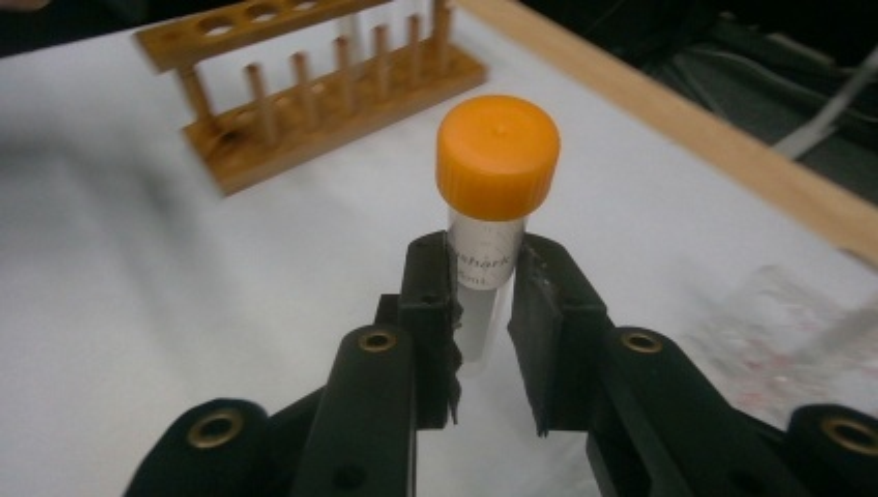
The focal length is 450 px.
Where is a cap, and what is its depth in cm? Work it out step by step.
Location: (498, 141)
Edge pixels: (498, 96), (498, 220)
Size in pixels = 220 - 96 = 124 px
Actual size ≈ 2.1 cm
Distance from the camera = focal length * actual size / size in pixels = 450 * 2.1 / 124 = 7.6 cm
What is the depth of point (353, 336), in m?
0.072
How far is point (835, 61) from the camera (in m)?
1.671
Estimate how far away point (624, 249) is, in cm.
29.2
